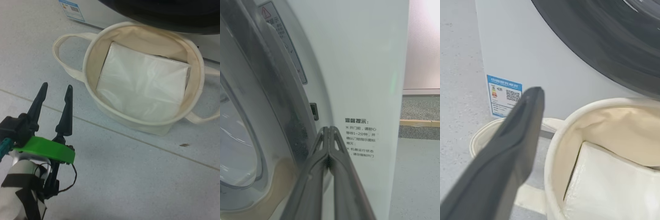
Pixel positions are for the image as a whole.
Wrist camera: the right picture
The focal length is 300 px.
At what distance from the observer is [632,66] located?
1.318ft

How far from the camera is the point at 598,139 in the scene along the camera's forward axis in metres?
0.496

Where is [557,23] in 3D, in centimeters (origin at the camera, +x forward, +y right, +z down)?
(40.0, 0.8, -11.5)

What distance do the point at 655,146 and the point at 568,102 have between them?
0.173m

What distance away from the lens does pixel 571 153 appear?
18.79 inches

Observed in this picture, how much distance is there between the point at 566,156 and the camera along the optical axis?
45.2 cm

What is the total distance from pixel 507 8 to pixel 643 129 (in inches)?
11.10

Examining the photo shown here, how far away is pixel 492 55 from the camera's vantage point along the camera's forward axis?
1.783 feet

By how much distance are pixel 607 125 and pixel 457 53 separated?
1.883 feet

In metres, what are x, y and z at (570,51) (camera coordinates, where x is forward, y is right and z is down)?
(0.468, 0.030, -0.091)

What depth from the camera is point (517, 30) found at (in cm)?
47.9

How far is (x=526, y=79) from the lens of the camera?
1.826ft

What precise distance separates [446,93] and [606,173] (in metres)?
0.458

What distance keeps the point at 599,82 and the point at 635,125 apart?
92 mm

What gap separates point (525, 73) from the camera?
547 mm

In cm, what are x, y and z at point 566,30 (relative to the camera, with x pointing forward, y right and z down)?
(40.3, 2.0, -10.6)

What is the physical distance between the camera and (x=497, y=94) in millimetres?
620
